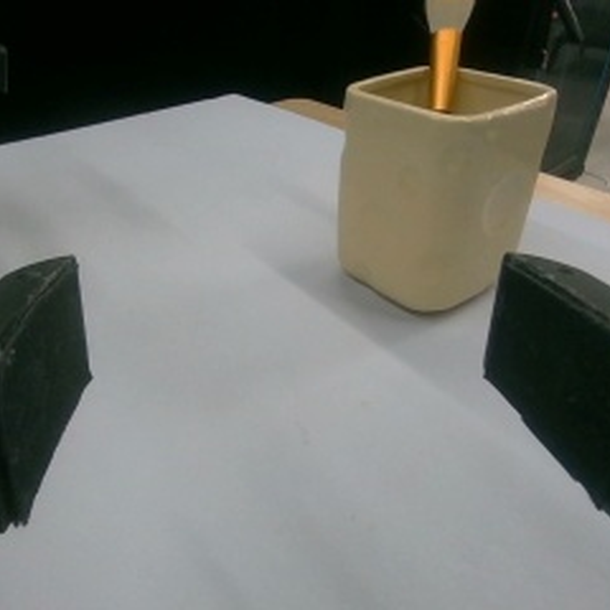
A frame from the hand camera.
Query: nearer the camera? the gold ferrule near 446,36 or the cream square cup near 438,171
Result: cream square cup
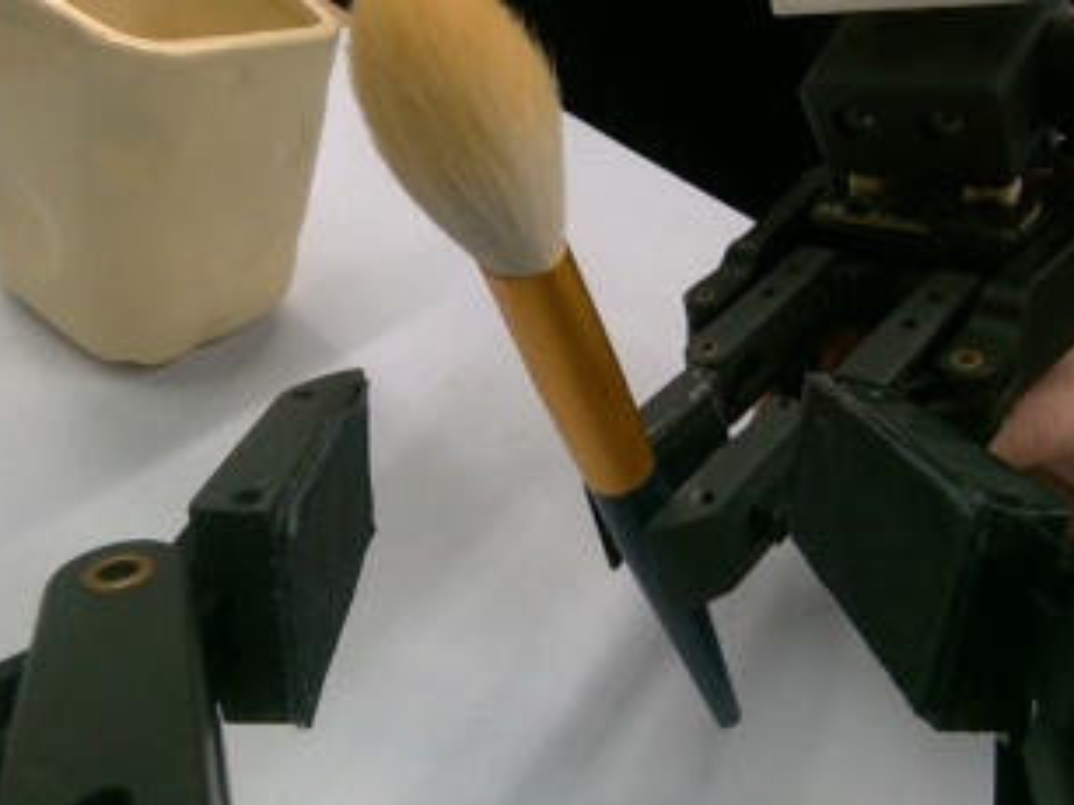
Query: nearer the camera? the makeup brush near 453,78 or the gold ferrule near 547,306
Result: makeup brush
